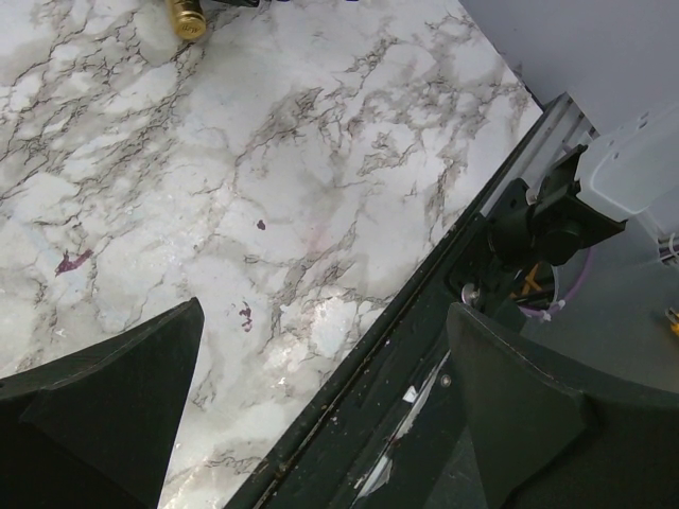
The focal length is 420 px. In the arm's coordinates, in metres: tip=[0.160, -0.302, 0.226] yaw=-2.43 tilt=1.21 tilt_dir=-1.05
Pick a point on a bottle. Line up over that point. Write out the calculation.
Bottle: pixel (187, 18)
Where the gripper would land: (216, 353)
Gap right in the picture ≈ -0.056 m
Gap up in the picture ≈ 0.266 m
Picture right, in the arm's axes = (cos(yaw), sin(yaw)) = (cos(-2.43), sin(-2.43)) = (-0.757, -0.653)
Picture up, in the arm's axes = (-sin(yaw), cos(yaw)) = (0.653, -0.757)
Move = gap right × picture right + gap up × picture up = -0.056 × (-0.757, -0.653) + 0.266 × (0.653, -0.757) = (0.216, -0.165) m
Target = tip + move = (0.160, -0.302) + (0.216, -0.165) = (0.376, -0.467) m
Distance to move = √(0.216² + (-0.165)²) = 0.272 m
Already lined up (within 0.02 m)? 0.272 ≥ 0.02, so no
